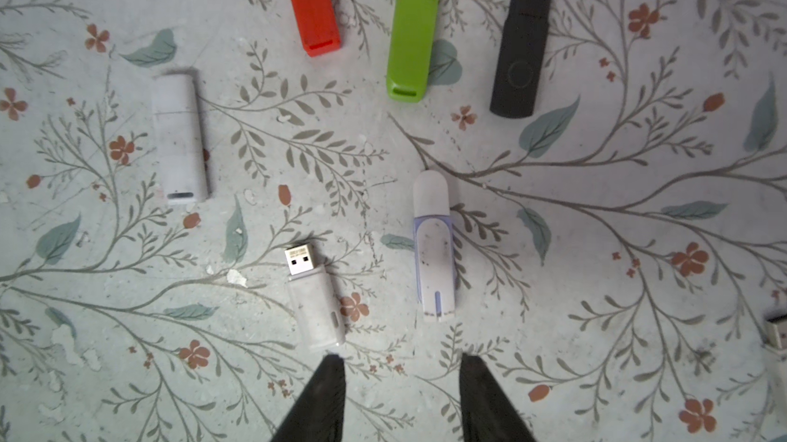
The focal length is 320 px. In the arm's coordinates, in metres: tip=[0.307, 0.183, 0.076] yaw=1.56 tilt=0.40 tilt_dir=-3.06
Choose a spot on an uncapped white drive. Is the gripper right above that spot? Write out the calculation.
Uncapped white drive: pixel (312, 296)
Going straight down, the gripper lands at: (408, 293)
Offset right in the image ≈ -0.046 m
Offset up in the image ≈ 0.002 m
Image right, in the arm's axes = (cos(yaw), sin(yaw)) = (cos(1.56), sin(1.56)) = (0.011, 1.000)
Image up, in the arm's axes = (-sin(yaw), cos(yaw)) = (-1.000, 0.011)
Move = offset right × image right + offset up × image up = -0.046 × (0.011, 1.000) + 0.002 × (-1.000, 0.011) = (-0.003, -0.046) m
Goal = tip + move = (0.307, 0.183) + (-0.003, -0.046) = (0.304, 0.137) m
Distance to move = √((-0.003)² + (-0.046)²) = 0.046 m
Lined up (within 0.02 m)? 0.046 ≥ 0.02, so no
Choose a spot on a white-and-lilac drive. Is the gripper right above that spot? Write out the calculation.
White-and-lilac drive: pixel (435, 246)
Going straight down, the gripper lands at: (408, 293)
Offset right in the image ≈ 0.013 m
Offset up in the image ≈ 0.025 m
Image right, in the arm's axes = (cos(yaw), sin(yaw)) = (cos(1.56), sin(1.56)) = (0.011, 1.000)
Image up, in the arm's axes = (-sin(yaw), cos(yaw)) = (-1.000, 0.011)
Move = offset right × image right + offset up × image up = 0.013 × (0.011, 1.000) + 0.025 × (-1.000, 0.011) = (-0.025, 0.013) m
Goal = tip + move = (0.307, 0.183) + (-0.025, 0.013) = (0.282, 0.196) m
Distance to move = √((-0.025)² + 0.013²) = 0.028 m
Lined up (within 0.02 m)? 0.028 ≥ 0.02, so no
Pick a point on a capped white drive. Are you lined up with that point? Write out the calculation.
Capped white drive: pixel (180, 138)
Going straight down, the gripper lands at: (408, 293)
Offset right in the image ≈ -0.111 m
Offset up in the image ≈ 0.072 m
Image right, in the arm's axes = (cos(yaw), sin(yaw)) = (cos(1.56), sin(1.56)) = (0.011, 1.000)
Image up, in the arm's axes = (-sin(yaw), cos(yaw)) = (-1.000, 0.011)
Move = offset right × image right + offset up × image up = -0.111 × (0.011, 1.000) + 0.072 × (-1.000, 0.011) = (-0.073, -0.110) m
Goal = tip + move = (0.307, 0.183) + (-0.073, -0.110) = (0.234, 0.073) m
Distance to move = √((-0.073)² + (-0.110)²) = 0.132 m
Lined up (within 0.02 m)? 0.132 ≥ 0.02, so no
